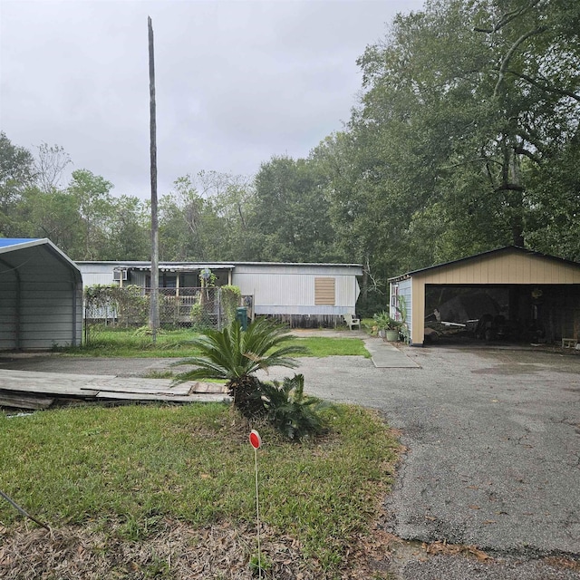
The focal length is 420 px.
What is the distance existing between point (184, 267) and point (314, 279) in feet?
20.0

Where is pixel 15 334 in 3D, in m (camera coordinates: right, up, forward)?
(-7.09, -1.16, 10.88)

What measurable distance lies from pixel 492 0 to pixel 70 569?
17.7 metres

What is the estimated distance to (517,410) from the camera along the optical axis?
548 centimetres

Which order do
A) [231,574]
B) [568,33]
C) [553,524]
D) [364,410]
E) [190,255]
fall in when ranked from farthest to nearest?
[190,255] → [568,33] → [364,410] → [553,524] → [231,574]

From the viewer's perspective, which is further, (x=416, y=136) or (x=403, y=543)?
(x=416, y=136)

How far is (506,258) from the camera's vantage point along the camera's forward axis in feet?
41.7

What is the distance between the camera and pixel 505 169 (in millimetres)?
14922

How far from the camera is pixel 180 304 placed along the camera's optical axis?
1587 cm

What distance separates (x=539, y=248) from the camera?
12680mm

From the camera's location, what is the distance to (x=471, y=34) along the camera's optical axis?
1372cm

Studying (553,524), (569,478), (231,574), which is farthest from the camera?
(569,478)

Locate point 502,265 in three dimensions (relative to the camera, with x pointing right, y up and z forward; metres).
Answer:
(6.43, 0.75, 12.73)

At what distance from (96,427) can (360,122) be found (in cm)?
2614

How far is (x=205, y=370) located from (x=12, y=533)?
2.01 m

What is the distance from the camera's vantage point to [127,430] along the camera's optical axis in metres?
4.25

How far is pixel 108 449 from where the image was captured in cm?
372

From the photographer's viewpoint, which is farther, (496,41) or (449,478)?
(496,41)

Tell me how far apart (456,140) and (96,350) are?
467 inches

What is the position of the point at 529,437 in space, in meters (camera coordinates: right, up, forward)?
(2.48, -1.53, 4.36)

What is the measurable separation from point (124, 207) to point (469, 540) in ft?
115

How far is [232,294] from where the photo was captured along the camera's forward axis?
15930 millimetres

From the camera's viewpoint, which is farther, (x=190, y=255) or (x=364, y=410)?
(x=190, y=255)
